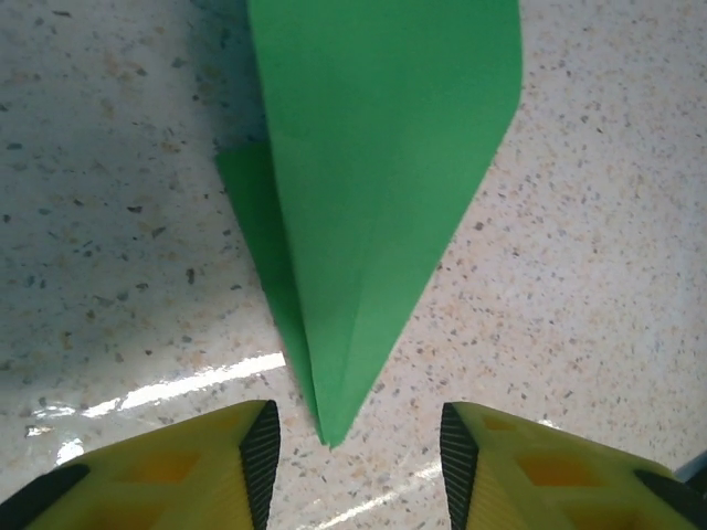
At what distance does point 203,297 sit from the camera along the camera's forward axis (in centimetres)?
11.9

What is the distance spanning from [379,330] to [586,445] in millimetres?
82

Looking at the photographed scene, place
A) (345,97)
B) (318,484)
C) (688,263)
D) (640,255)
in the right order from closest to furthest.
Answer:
(345,97), (318,484), (640,255), (688,263)

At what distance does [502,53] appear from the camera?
0.150 metres

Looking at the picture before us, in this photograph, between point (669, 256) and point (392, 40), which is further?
point (669, 256)

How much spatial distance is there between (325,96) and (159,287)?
68 millimetres

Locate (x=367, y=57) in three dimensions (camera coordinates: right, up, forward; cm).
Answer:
(0.4, 5.9, 12.3)

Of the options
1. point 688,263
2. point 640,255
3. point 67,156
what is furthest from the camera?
point 688,263

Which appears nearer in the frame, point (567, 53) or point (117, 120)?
point (117, 120)

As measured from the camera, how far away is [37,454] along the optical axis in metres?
0.106

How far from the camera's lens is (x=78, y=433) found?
4.33 inches

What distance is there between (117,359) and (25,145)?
55 mm

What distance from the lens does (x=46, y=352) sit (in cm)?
10.3

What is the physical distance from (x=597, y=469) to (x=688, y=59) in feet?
0.770

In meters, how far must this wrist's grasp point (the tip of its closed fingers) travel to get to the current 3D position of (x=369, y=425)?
0.067

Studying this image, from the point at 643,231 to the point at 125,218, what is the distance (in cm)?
23.4

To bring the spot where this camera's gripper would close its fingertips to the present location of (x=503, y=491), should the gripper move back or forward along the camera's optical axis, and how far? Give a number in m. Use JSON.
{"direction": "back", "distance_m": 0.035}

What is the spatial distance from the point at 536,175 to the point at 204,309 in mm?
136

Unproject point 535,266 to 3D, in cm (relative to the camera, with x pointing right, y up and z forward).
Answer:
(7.7, -0.1, 18.3)

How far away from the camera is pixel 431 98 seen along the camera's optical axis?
0.138 m

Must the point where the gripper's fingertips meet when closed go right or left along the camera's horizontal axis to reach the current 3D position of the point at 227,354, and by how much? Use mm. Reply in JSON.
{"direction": "left", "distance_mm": 38}

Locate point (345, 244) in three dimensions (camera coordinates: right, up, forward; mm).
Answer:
(-3, 6, 131)

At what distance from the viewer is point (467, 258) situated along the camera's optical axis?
163 mm

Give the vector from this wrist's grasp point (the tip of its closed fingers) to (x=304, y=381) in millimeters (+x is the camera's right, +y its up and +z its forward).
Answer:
(-17, -3, 44)

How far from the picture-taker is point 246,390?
0.130 m

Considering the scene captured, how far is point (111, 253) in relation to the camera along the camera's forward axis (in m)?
0.106

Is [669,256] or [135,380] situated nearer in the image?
[135,380]
